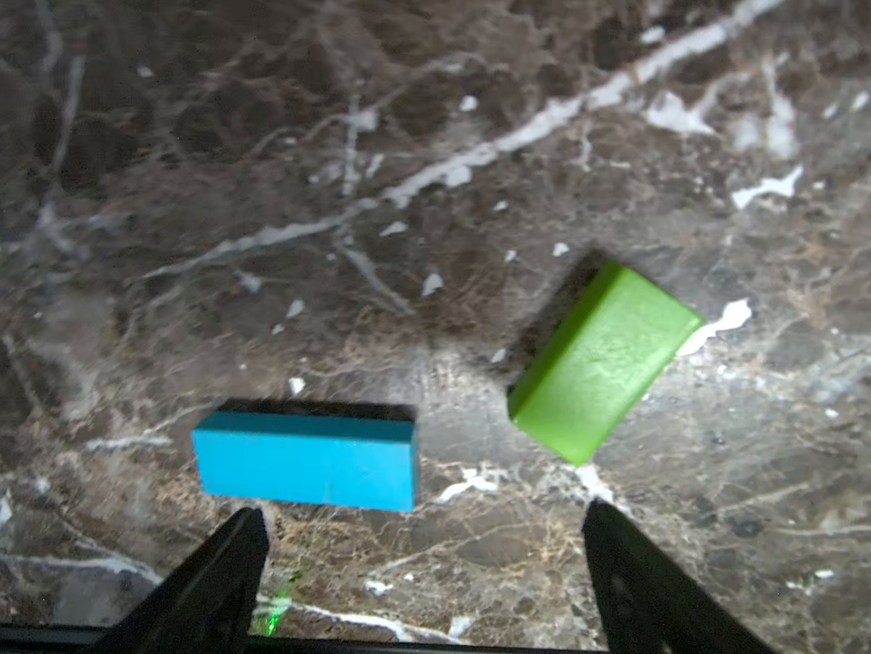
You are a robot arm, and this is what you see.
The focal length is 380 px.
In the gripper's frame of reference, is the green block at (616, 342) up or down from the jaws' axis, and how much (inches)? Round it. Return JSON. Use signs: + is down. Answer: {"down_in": -1}
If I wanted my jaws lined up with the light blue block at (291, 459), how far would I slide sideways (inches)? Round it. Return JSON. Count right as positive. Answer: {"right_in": -2}
